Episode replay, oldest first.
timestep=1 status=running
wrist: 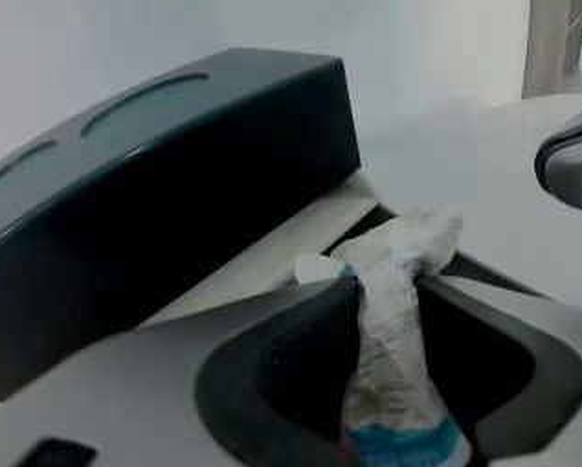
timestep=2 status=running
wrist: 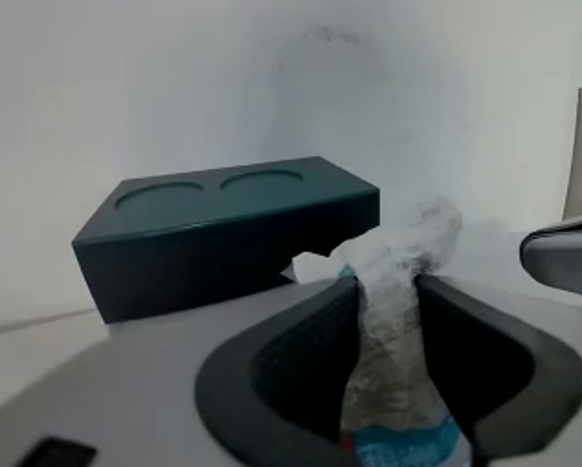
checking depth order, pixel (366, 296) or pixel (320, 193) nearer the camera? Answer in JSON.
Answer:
{"estimate": "pixel (366, 296)"}
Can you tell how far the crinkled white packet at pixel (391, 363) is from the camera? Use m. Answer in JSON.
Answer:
{"estimate_m": 0.104}
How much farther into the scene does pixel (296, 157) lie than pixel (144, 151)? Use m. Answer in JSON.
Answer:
{"estimate_m": 0.047}
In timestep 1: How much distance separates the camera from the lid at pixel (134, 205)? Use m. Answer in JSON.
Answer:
{"estimate_m": 0.110}
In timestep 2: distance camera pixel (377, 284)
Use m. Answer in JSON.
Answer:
{"estimate_m": 0.101}
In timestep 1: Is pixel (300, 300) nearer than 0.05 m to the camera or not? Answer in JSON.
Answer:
{"estimate": false}
